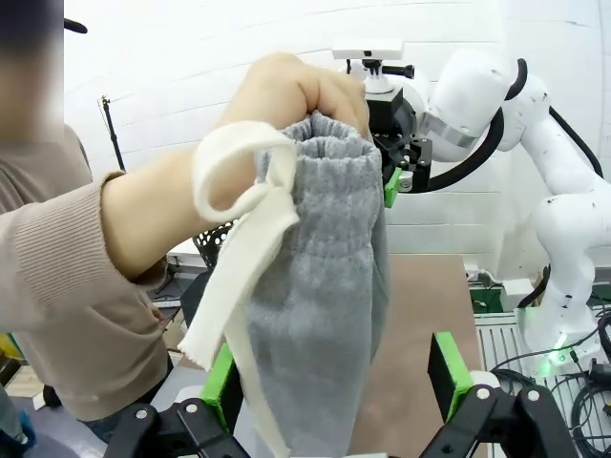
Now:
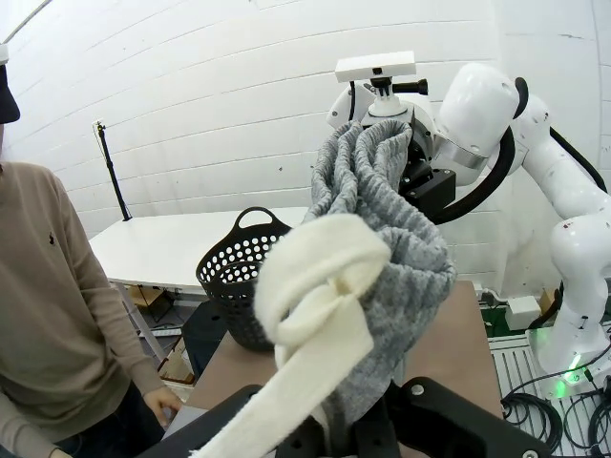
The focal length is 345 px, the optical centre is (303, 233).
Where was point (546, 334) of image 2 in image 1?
[534, 313]
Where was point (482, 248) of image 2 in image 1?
[479, 229]
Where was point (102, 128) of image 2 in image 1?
[107, 102]
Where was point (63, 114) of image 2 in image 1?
[68, 88]
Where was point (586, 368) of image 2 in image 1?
[572, 349]
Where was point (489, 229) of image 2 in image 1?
[486, 210]
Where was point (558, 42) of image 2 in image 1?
[562, 29]
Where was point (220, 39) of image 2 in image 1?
[224, 16]
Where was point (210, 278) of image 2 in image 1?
[206, 243]
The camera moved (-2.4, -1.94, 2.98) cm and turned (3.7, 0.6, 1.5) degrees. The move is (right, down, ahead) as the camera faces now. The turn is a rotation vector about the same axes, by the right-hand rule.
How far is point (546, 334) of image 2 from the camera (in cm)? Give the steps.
Same point in image 1: (534, 313)
Lens distortion: too large to triangulate
Estimated depth ≈ 70.2 cm
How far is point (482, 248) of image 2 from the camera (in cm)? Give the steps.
Same point in image 1: (479, 229)
Lens distortion: too large to triangulate
Estimated depth ≈ 167.8 cm
